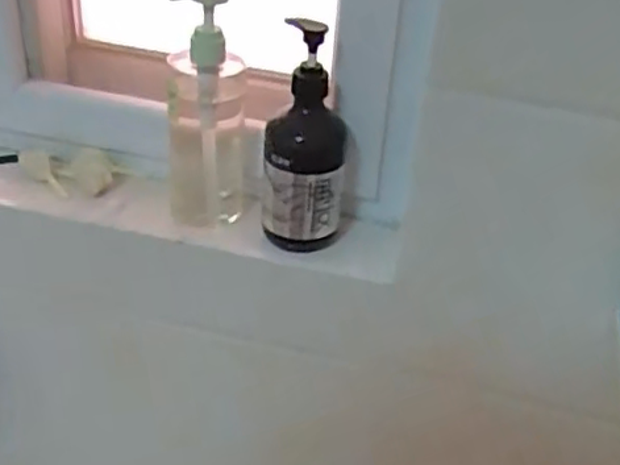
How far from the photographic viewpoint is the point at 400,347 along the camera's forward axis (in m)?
0.774

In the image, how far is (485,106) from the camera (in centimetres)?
57.7

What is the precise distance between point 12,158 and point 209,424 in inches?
15.02

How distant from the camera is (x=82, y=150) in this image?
32.02 inches

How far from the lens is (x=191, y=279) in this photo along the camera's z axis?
0.759m

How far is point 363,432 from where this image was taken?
0.888 meters

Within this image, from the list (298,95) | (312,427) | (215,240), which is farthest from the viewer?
(312,427)

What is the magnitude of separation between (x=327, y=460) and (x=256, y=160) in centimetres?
39.3

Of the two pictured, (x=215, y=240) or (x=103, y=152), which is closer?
(x=215, y=240)

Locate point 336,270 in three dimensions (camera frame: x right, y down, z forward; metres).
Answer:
(0.025, 0.035, 0.728)

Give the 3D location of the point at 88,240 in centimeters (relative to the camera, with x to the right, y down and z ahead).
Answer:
(-21.2, 0.7, 76.5)

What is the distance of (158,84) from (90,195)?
14.1 centimetres

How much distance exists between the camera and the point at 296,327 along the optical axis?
2.546ft

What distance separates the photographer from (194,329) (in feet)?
2.641

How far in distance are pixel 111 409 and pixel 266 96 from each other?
0.429 meters

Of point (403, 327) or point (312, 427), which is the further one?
point (312, 427)

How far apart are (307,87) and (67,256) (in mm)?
305

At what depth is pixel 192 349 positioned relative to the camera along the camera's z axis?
2.724 ft

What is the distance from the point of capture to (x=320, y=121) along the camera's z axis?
2.214 ft

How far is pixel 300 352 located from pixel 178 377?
0.542 ft

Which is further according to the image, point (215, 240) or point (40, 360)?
point (40, 360)

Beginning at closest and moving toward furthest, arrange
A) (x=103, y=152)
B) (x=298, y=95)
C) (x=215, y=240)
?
(x=298, y=95), (x=215, y=240), (x=103, y=152)

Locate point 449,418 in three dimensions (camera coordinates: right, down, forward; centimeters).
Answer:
(14.6, 19.4, 81.5)
